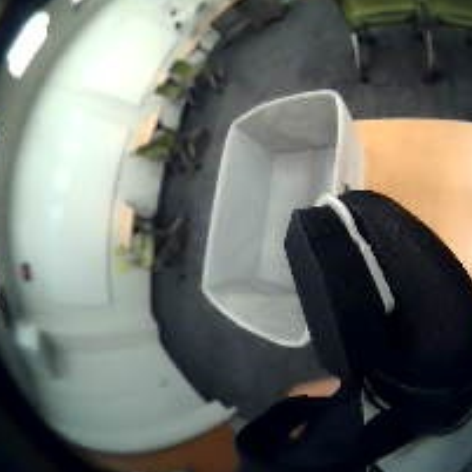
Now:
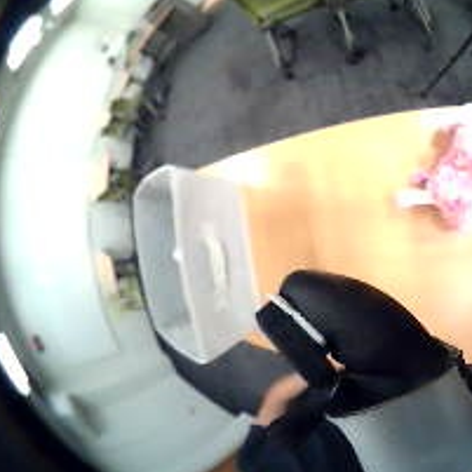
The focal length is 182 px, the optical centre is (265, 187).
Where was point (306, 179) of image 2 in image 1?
[431, 159]
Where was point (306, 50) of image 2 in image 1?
[384, 60]
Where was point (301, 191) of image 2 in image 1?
[426, 169]
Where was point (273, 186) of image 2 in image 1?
[397, 159]
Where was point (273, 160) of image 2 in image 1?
[399, 135]
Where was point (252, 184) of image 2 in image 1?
[372, 153]
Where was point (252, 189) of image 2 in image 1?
[372, 157]
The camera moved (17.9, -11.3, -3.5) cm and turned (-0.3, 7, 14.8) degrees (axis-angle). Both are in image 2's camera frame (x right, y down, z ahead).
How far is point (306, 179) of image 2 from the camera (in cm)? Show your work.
Same point in image 1: (431, 159)
Lens distortion: too large to triangulate
Depth by eye: about 33.3 cm
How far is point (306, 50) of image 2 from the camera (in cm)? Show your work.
Same point in image 1: (384, 60)
Lens distortion: too large to triangulate
Depth by eye: about 107.2 cm
